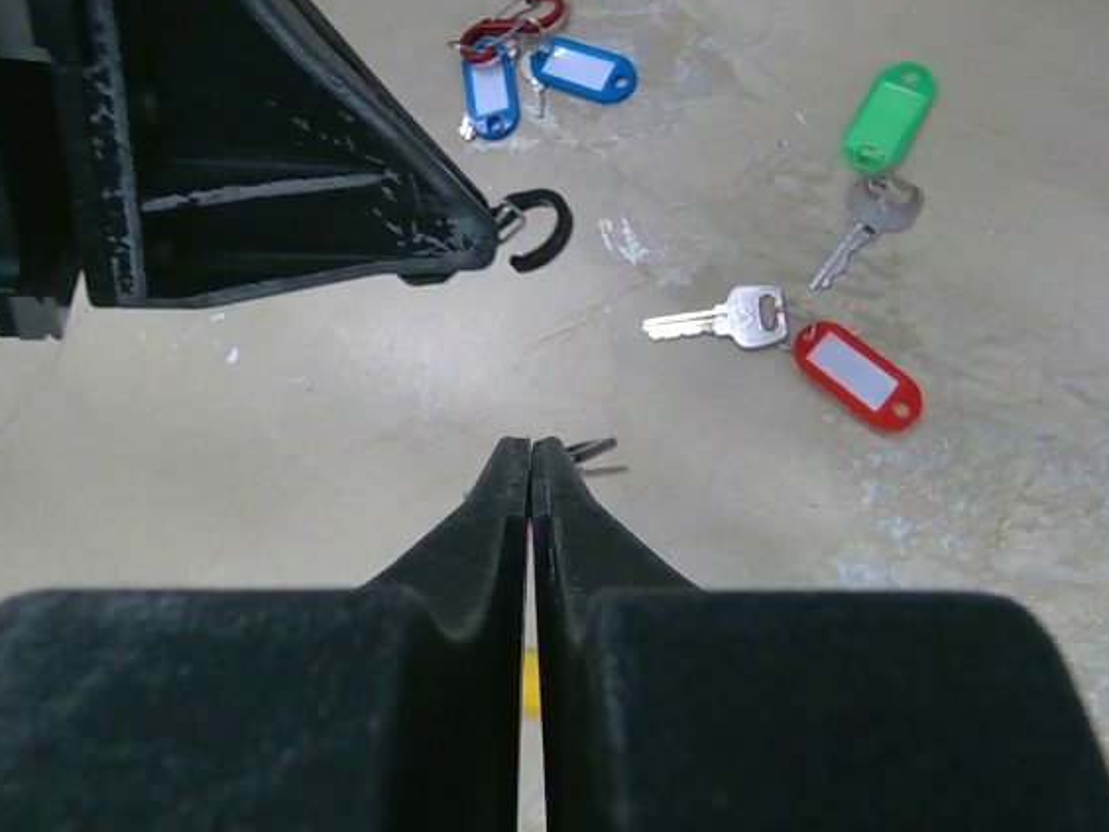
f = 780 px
The real-world width of the blue tag seen at (x=583, y=69) is close to 0.8 inches.
The physical width of the red-tag key seen at (x=830, y=355) comes out to 0.9 inches.
Comparing the red clip seen at (x=512, y=24) with the red-tag key seen at (x=830, y=355), the nearer to the camera is the red-tag key.
Along its longest axis, the red-tag key seen at (x=830, y=355) measures 1.9 inches.
A grasp on the green-tag key seen at (x=891, y=113) requires a jaw opening of about 0.9 inches.
